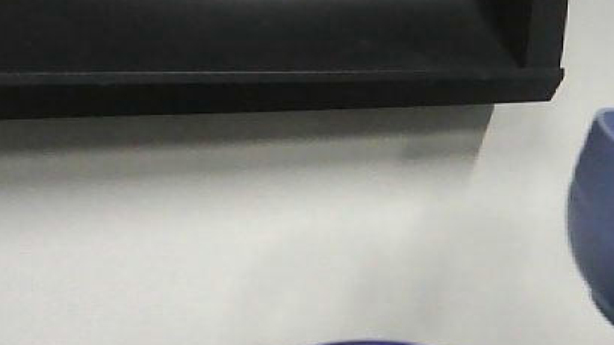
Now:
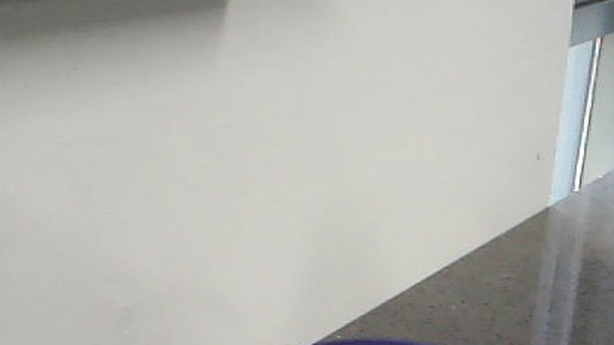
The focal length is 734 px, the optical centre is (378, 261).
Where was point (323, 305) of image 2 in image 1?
out of view
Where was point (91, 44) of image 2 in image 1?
[391, 169]
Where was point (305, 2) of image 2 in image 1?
[535, 153]
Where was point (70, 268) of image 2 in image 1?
[352, 313]
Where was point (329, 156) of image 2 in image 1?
[541, 267]
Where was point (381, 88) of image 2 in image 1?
hidden
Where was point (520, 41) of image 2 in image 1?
out of view
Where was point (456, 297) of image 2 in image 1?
out of view
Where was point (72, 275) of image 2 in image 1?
[352, 319]
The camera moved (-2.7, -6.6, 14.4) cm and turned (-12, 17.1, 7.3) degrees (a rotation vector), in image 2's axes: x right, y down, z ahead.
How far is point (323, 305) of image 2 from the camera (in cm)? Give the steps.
In image 1: out of view, so can't triangulate
Estimated depth ≈ 54.7 cm
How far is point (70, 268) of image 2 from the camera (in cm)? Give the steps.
In image 1: (352, 313)
Lens distortion: small
Corrected for the turn = (352, 313) rotated by (12, -17.1, -7.3) degrees = (119, 174)
Parallax in y = 174 - 268 = -94 px
Pixels from centre = 174 - 261 = -87 px
Depth = (focal length * move down - pixels from centre * move ahead) / parallax = (734 * (-6.6) - (-87) * 14.4) / (-94) = (-4844.4 - (-1252.8)) / (-94) = -3591.6 / (-94) = 38.2 cm
